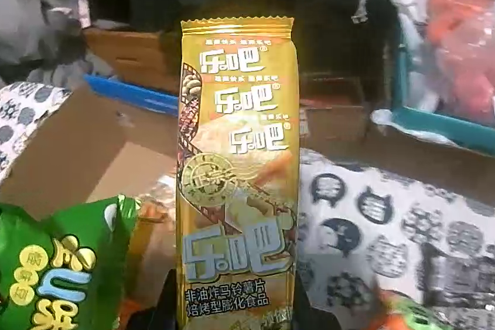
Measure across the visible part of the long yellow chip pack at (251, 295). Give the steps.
Actual span: about 3.1 cm
Edge pixels: (178, 294), (293, 297)
Span in pixels = sqrt((293 - 178)^2 + (297 - 294)^2) = 115 px
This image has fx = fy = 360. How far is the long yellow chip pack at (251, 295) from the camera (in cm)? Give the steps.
Depth = focal length * actual span / span in pixels = 360 * 3.1 / 115 = 9.7 cm
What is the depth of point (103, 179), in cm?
40.4
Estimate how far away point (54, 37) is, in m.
0.732
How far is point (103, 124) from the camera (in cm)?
37.8
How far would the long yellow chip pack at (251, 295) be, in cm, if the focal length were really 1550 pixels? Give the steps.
Depth = focal length * actual span / span in pixels = 1550 * 3.1 / 115 = 41.8 cm
